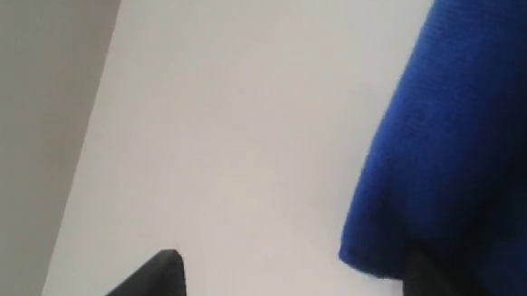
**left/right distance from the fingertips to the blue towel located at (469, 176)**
About 4.3 centimeters right, I think.

